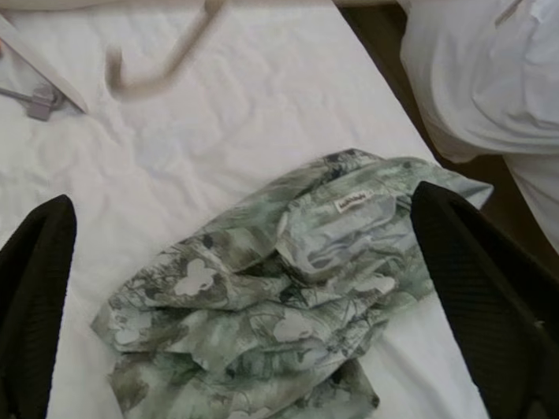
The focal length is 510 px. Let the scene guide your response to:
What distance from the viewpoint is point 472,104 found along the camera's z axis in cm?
120.0

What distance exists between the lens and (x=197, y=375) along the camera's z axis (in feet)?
1.523

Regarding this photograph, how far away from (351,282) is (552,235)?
77.7 cm

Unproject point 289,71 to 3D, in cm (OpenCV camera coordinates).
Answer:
(1.1, -21.8, 82.9)

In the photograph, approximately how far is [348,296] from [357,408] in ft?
0.382

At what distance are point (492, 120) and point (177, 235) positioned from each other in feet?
2.724

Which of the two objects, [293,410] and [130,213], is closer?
[293,410]

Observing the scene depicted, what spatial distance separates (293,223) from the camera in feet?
2.001

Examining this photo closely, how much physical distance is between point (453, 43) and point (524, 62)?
0.156m

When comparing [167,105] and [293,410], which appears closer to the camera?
[293,410]

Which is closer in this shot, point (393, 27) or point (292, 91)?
point (292, 91)

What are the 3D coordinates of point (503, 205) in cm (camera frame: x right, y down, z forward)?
(59.8, -0.6, 150.5)

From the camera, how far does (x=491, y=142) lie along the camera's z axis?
1189mm

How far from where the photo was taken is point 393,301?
0.606 meters

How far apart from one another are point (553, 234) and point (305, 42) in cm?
69.6

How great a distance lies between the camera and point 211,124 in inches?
28.41

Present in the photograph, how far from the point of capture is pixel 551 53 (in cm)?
109.4

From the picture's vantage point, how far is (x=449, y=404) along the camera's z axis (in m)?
0.577

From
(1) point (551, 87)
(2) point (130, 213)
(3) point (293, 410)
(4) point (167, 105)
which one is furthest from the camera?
(1) point (551, 87)

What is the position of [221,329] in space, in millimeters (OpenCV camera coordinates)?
(-59, 120, 501)

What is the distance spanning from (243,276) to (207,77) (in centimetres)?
36.1

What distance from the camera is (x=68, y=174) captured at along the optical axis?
24.19 inches

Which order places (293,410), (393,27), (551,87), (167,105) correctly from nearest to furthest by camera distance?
(293,410)
(167,105)
(551,87)
(393,27)
